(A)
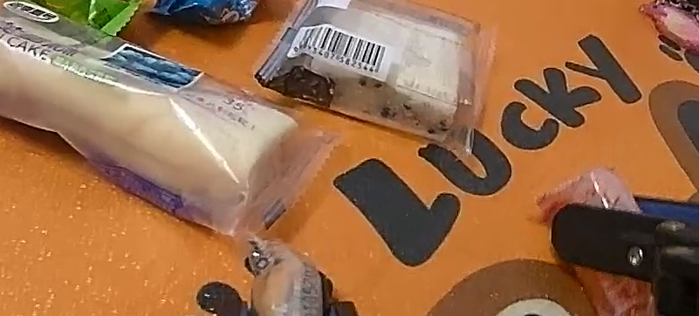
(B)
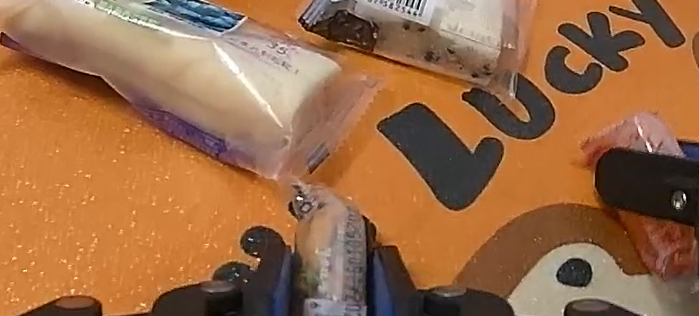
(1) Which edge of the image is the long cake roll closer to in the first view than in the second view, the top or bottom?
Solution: bottom
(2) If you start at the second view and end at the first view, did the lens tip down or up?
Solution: up
